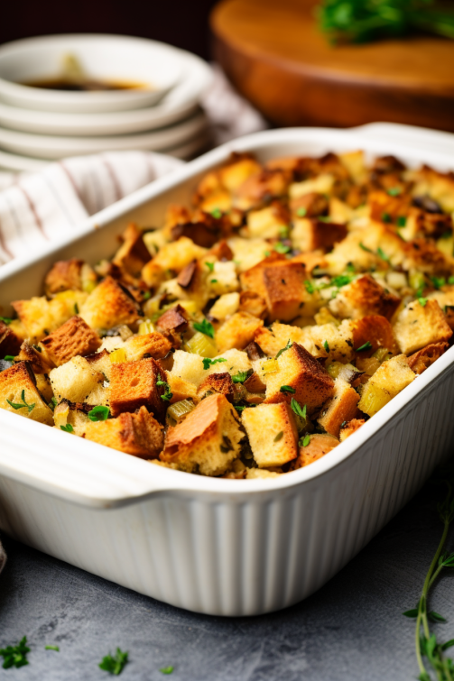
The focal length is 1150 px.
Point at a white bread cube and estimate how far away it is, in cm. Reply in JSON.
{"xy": [271, 434], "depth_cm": 46.6}
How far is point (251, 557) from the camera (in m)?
0.448
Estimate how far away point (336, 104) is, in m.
0.786
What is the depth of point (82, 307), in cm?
56.0
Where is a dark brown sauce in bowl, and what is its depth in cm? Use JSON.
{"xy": [85, 85], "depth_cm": 81.0}
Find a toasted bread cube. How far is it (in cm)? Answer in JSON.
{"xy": [205, 438], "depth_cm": 45.3}
